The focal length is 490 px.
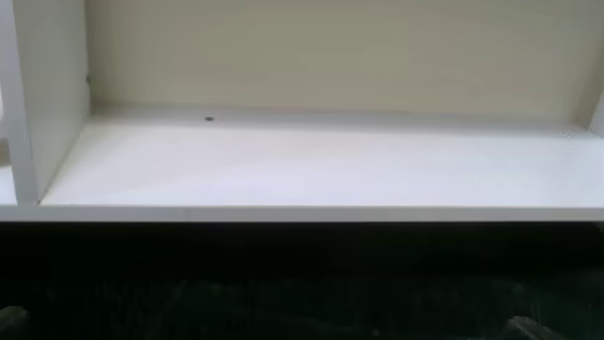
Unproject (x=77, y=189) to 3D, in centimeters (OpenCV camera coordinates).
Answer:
(-14.8, 1.3, 30.9)

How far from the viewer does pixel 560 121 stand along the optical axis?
551mm

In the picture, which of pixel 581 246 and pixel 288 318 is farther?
pixel 581 246

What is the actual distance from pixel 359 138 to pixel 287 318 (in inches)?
6.94

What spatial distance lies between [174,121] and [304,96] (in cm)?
13.3

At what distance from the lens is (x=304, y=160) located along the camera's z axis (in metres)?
0.389

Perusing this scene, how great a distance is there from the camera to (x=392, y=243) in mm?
467

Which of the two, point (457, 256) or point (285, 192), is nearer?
point (285, 192)

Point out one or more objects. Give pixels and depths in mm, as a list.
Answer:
- white shelf (389, 167): 394 mm

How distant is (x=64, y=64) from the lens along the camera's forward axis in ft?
1.128

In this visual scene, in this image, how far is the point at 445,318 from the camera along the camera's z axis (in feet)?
1.240

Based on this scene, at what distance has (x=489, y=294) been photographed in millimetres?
412

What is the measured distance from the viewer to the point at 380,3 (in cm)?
45.9

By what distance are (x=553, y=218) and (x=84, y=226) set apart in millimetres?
386

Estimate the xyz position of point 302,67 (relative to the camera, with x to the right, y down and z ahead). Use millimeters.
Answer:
(-1, -100, 475)

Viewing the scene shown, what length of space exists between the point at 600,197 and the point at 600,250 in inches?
5.61

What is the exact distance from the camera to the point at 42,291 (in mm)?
347

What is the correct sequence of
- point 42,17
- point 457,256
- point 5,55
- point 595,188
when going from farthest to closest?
point 457,256 → point 595,188 → point 42,17 → point 5,55
